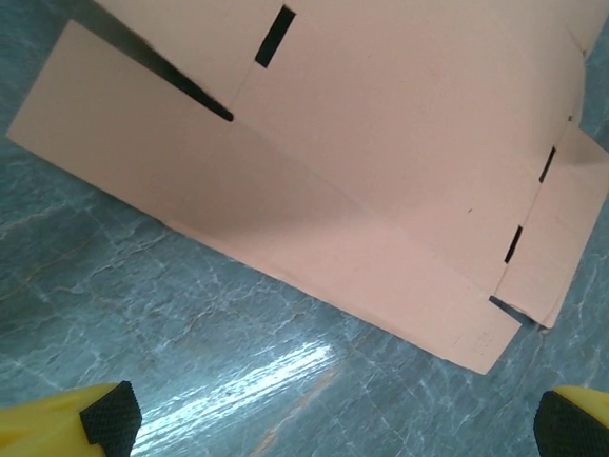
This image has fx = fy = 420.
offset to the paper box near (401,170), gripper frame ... 26 mm to the right, 28 mm up, 96 mm forward.
